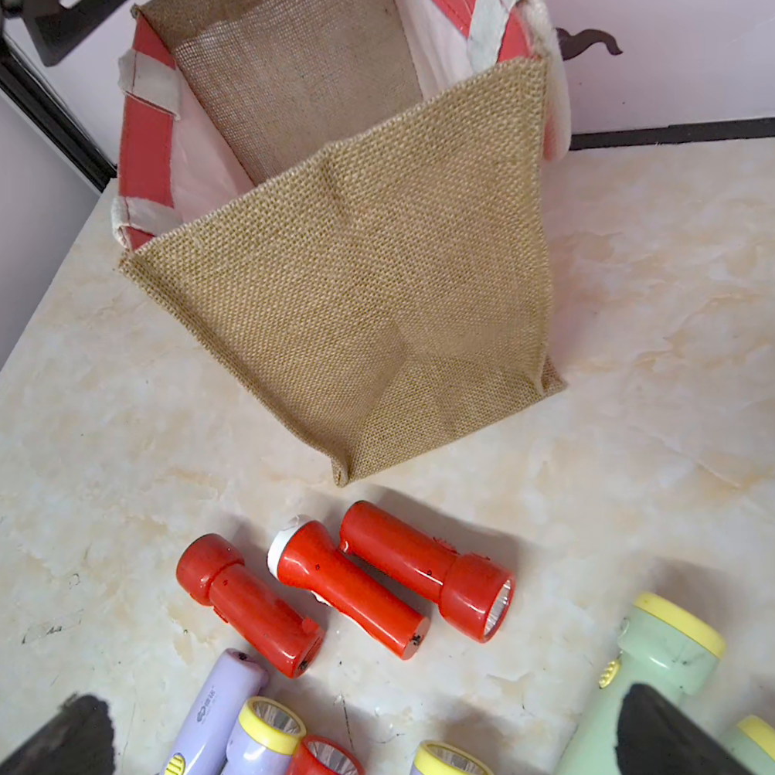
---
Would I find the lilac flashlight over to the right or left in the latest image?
left
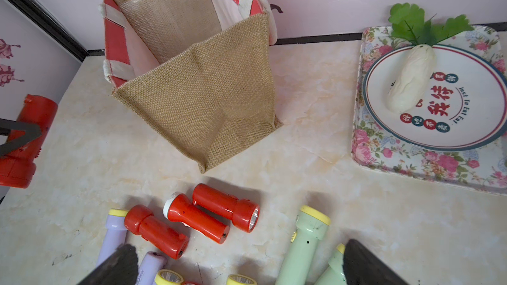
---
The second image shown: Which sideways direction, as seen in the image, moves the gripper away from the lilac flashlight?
right
